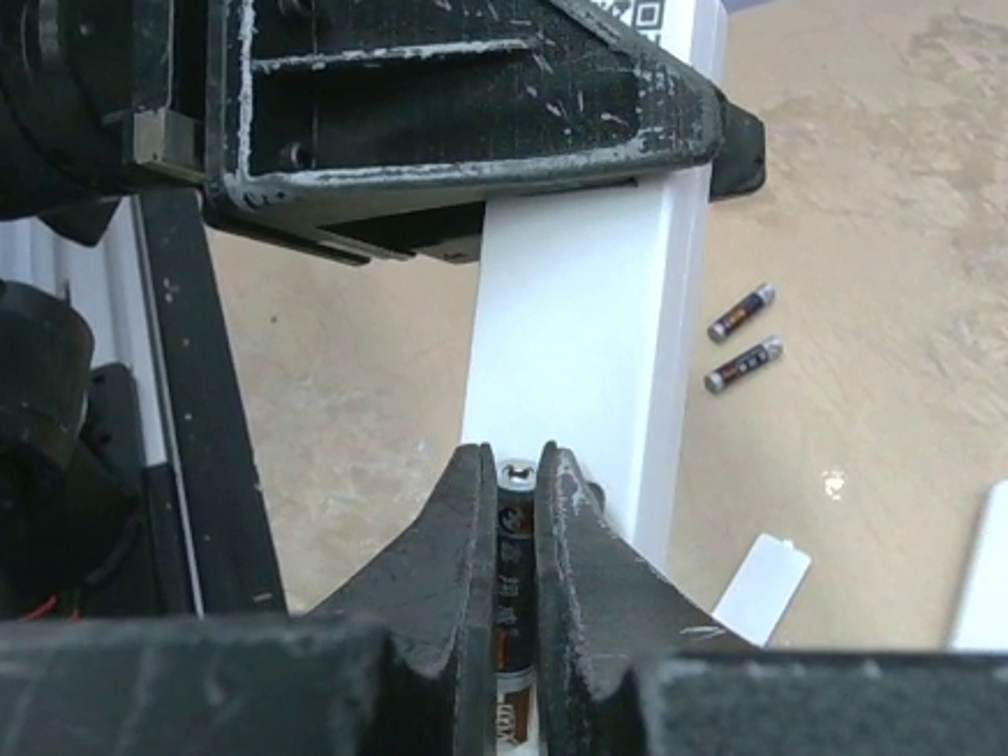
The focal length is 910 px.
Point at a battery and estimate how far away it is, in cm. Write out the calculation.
Pixel: (516, 655)
Edge pixels: (515, 461), (515, 745)
Span in the image = 745 - 461 = 284 px
Real span: about 4.3 cm
Depth = focal length * real span / span in the image = 910 * 4.3 / 284 = 13.8 cm
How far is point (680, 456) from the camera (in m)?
0.422
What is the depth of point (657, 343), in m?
0.146
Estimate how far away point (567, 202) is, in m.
0.153
